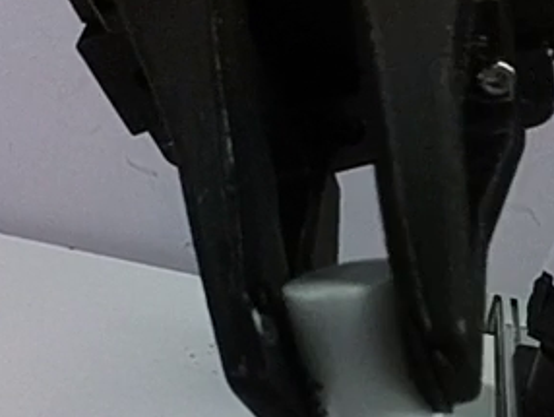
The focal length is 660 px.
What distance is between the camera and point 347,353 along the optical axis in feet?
0.227

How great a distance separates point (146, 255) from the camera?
85.0 cm

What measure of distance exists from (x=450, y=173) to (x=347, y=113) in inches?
2.55

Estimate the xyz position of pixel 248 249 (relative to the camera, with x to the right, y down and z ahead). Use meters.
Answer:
(-0.003, 0.004, 0.073)

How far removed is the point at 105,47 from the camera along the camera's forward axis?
0.127m

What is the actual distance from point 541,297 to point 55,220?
64.1cm

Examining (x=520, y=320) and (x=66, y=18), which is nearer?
(x=520, y=320)

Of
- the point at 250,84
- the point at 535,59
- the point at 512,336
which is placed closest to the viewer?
the point at 250,84

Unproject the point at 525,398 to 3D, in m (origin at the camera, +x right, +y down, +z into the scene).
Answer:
(0.230, 0.176, 0.565)

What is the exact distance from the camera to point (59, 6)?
30.39 inches

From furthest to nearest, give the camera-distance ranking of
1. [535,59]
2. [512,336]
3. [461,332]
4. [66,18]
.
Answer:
[66,18] → [512,336] → [535,59] → [461,332]

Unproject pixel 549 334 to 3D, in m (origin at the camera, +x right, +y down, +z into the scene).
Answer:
(0.225, 0.103, 0.507)

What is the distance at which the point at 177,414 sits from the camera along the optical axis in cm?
55.5

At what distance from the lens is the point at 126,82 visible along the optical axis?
0.422ft

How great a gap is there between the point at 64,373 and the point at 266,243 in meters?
0.574

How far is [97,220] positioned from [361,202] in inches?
14.10

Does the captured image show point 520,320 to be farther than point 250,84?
Yes

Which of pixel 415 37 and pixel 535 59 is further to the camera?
pixel 535 59

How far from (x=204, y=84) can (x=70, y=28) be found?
0.769 metres

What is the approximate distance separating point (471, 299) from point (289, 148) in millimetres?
62

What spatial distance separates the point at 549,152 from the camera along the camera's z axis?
26.39 inches

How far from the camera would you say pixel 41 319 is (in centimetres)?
67.6

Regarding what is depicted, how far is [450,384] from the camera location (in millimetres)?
65
